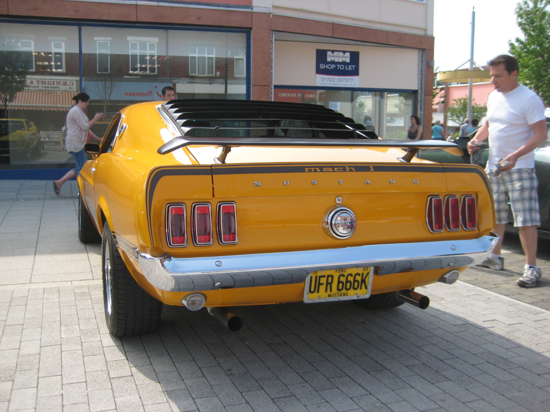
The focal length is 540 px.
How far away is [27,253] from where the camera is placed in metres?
5.75

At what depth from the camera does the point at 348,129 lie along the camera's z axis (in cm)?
423

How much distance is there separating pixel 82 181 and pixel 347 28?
1059 cm

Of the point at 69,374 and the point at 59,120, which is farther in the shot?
the point at 59,120

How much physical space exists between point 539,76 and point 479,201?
2377 centimetres

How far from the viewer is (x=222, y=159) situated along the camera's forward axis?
2.91 metres

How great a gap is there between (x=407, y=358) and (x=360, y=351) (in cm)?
30

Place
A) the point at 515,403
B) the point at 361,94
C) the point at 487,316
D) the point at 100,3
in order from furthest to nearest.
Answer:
the point at 361,94
the point at 100,3
the point at 487,316
the point at 515,403

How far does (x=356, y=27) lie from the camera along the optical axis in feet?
47.2

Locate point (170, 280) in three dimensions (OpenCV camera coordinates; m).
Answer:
(-0.51, 0.36, 2.65)

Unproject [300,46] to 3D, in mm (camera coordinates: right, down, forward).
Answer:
(671, -4186, 14242)

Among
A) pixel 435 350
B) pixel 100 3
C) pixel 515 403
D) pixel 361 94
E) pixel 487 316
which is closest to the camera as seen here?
pixel 515 403

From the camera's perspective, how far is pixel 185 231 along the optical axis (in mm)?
2705

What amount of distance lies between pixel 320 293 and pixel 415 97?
14.5 meters

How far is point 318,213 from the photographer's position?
2.96 m

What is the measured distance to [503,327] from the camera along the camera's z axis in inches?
158

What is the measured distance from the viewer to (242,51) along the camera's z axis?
43.0 ft

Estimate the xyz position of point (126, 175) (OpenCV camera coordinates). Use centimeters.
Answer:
(-87, -18, 319)

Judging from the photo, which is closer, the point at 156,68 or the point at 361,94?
the point at 156,68

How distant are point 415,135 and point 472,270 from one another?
25.7 feet

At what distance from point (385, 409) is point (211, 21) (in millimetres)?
10994

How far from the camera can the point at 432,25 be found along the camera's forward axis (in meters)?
16.1

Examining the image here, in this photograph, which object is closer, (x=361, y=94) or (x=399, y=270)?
(x=399, y=270)
